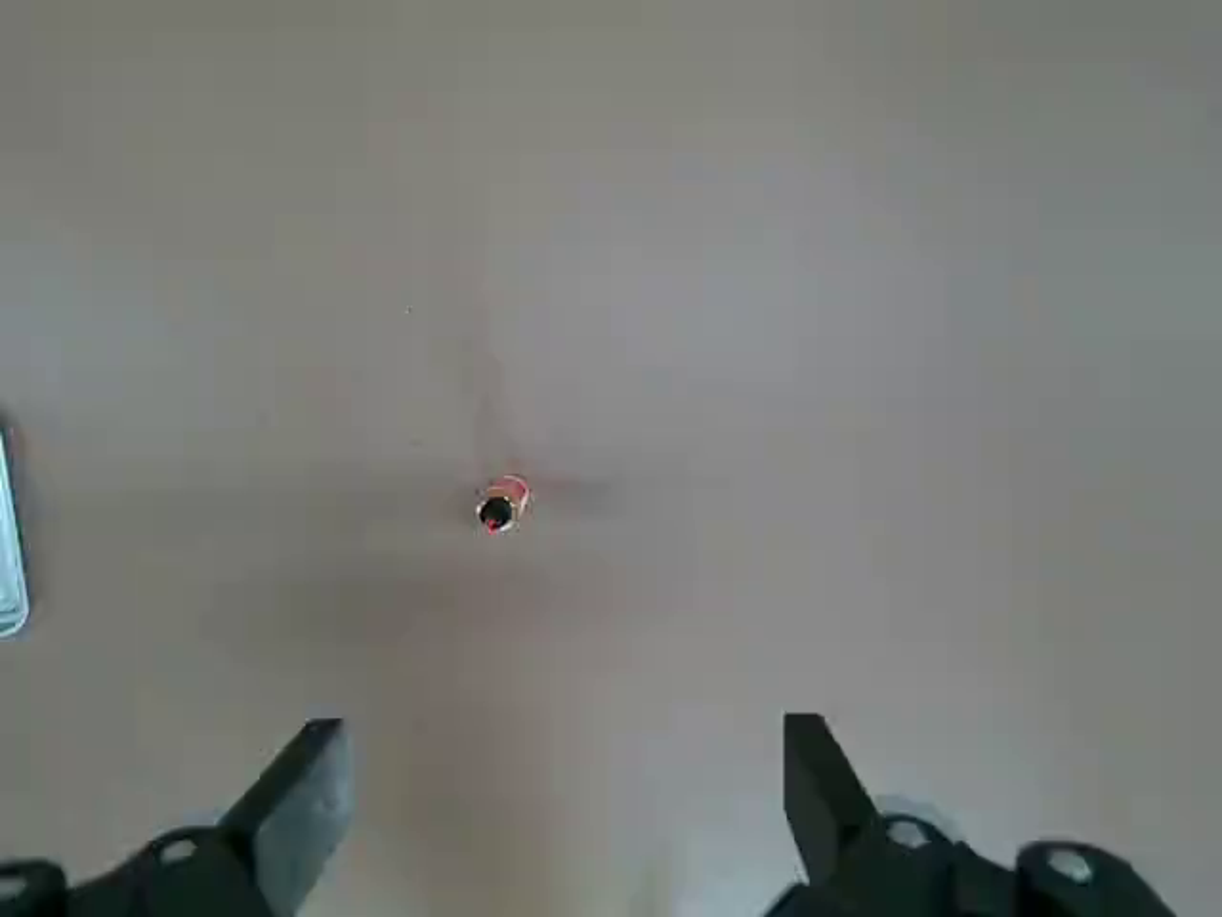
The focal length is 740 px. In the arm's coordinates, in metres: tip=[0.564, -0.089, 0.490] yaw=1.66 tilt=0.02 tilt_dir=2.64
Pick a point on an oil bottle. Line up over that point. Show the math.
Oil bottle: at (499, 507)
Spot straight below the gripper: (598, 470)
Gap right in the image: about -0.075 m
Gap up in the image: about -0.018 m
Image right, in the arm's axes = (cos(yaw), sin(yaw)) = (cos(1.66), sin(1.66)) = (-0.089, 0.996)
Image up, in the arm's axes = (-sin(yaw), cos(yaw)) = (-0.996, -0.089)
Move = gap right * image right + gap up * image up = -0.075 * (-0.089, 0.996) + (-0.018) * (-0.996, -0.089) = (0.025, -0.073) m
Goal = tip + move = (0.564, -0.089) + (0.025, -0.073) = (0.589, -0.162) m
Length of the move = sqrt(0.025^2 + (-0.073)^2) = 0.077 m
Already lined up (within 0.02 m)? 0.077 >= 0.02, so no
